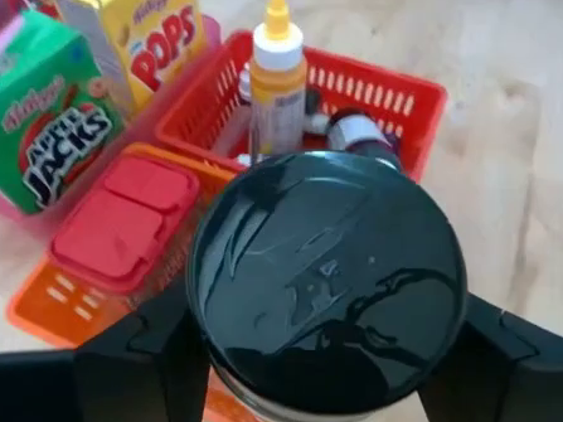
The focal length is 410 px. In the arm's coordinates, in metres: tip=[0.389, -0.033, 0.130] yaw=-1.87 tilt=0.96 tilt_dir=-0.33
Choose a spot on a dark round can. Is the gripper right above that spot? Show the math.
Dark round can: pixel (328, 275)
Spot straight below the gripper: (305, 274)
Error right in the picture ≈ 0.000 m
Error up in the picture ≈ -0.016 m
Picture right, in the arm's axes = (cos(yaw), sin(yaw)) = (cos(-1.87), sin(-1.87)) = (-0.295, -0.956)
Picture up, in the arm's axes = (-sin(yaw), cos(yaw)) = (0.956, -0.295)
Move = error right × picture right + error up × picture up = 0.000 × (-0.295, -0.956) + (-0.016) × (0.956, -0.295) = (-0.015, 0.005) m
Goal = tip + move = (0.389, -0.033) + (-0.015, 0.005) = (0.374, -0.028) m
Distance to move = √((-0.015)² + 0.005²) = 0.016 m
Lined up (within 0.02 m)? 0.016 < 0.02, so yes
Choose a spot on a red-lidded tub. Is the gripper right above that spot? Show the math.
Red-lidded tub: pixel (127, 218)
Spot straight below the gripper: (305, 274)
Error right in the picture ≈ -0.069 m
Error up in the picture ≈ 0.048 m
Picture right, in the arm's axes = (cos(yaw), sin(yaw)) = (cos(-1.87), sin(-1.87)) = (-0.295, -0.956)
Picture up, in the arm's axes = (-sin(yaw), cos(yaw)) = (0.956, -0.295)
Move = error right × picture right + error up × picture up = -0.069 × (-0.295, -0.956) + 0.048 × (0.956, -0.295) = (0.066, 0.052) m
Goal = tip + move = (0.389, -0.033) + (0.066, 0.052) = (0.455, 0.019) m
Distance to move = √(0.066² + 0.052²) = 0.084 m
Lined up (within 0.02 m)? 0.084 ≥ 0.02, so no
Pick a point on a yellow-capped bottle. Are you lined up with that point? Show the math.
Yellow-capped bottle: pixel (275, 74)
Spot straight below the gripper: (305, 274)
Error right in the picture ≈ -0.004 m
Error up in the picture ≈ 0.141 m
Picture right, in the arm's axes = (cos(yaw), sin(yaw)) = (cos(-1.87), sin(-1.87)) = (-0.295, -0.956)
Picture up, in the arm's axes = (-sin(yaw), cos(yaw)) = (0.956, -0.295)
Move = error right × picture right + error up × picture up = -0.004 × (-0.295, -0.956) + 0.141 × (0.956, -0.295) = (0.136, -0.038) m
Goal = tip + move = (0.389, -0.033) + (0.136, -0.038) = (0.525, -0.071) m
Distance to move = √(0.136² + (-0.038)²) = 0.141 m
Lined up (within 0.02 m)? 0.141 ≥ 0.02, so no
